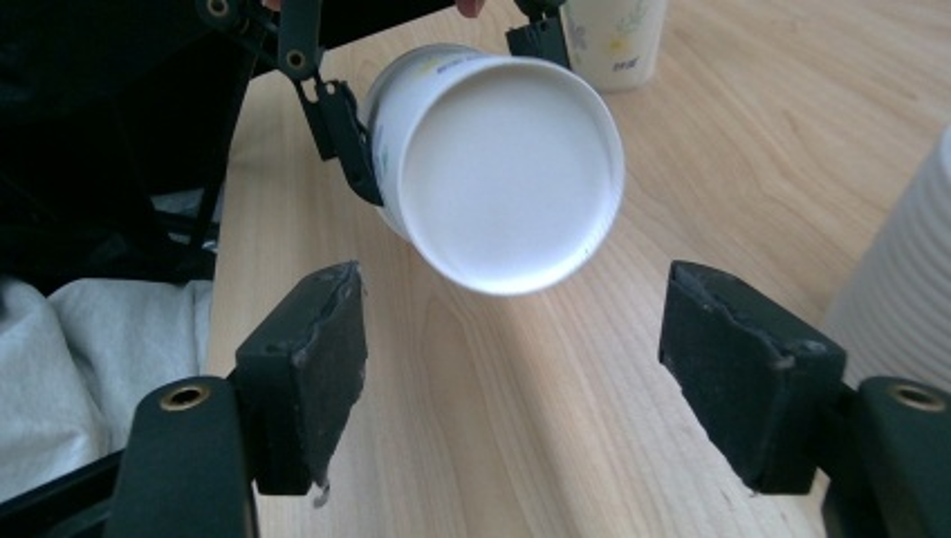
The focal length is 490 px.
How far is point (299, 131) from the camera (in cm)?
37.7
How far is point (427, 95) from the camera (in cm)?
10.8
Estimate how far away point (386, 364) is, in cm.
23.2
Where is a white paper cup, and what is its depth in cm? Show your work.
Position in the image: (501, 151)
Edges: (467, 285), (510, 60)
Span in pixels = sqrt((510 - 467)**2 + (285 - 60)**2) = 229 px
Actual span ~ 5.2 cm
Distance = focal length * actual span / span in pixels = 490 * 5.2 / 229 = 11.1 cm
